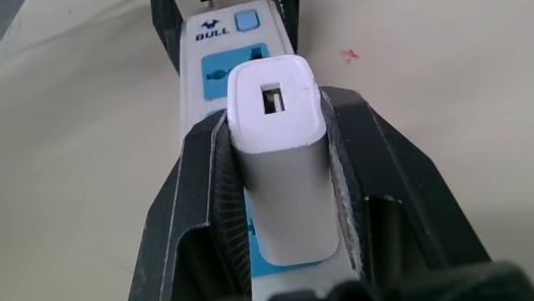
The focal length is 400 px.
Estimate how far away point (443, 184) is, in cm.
6.4
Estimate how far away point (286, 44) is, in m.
0.190
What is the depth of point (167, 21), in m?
0.217
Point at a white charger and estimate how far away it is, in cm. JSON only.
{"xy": [276, 122], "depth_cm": 9.0}
